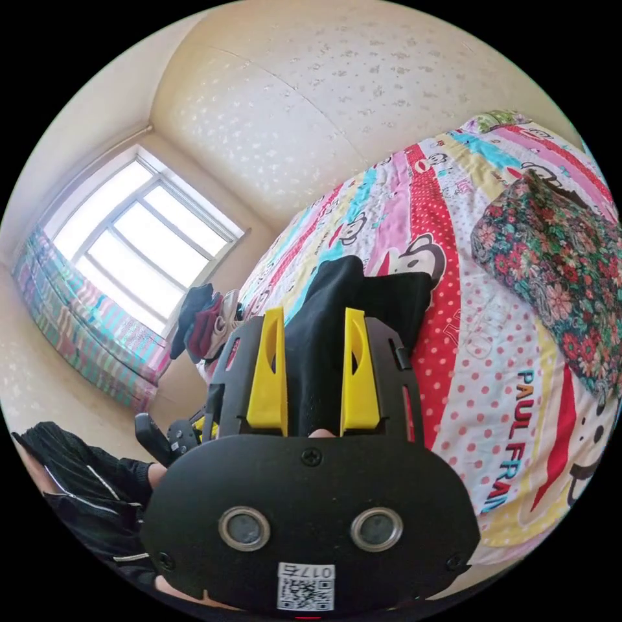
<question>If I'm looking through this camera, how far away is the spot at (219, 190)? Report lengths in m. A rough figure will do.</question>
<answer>Estimated at 1.67 meters.</answer>
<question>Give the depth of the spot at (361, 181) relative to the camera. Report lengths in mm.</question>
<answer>972 millimeters from the camera.</answer>
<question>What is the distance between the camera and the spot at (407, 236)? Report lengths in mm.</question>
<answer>The spot at (407, 236) sits about 391 millimeters away.</answer>
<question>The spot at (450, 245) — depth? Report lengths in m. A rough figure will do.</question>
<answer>The camera is 0.27 meters from the spot at (450, 245).</answer>
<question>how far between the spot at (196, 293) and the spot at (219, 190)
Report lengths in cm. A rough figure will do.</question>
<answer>It comes to 174 centimeters.</answer>
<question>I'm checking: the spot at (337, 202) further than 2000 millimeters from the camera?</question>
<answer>No.</answer>
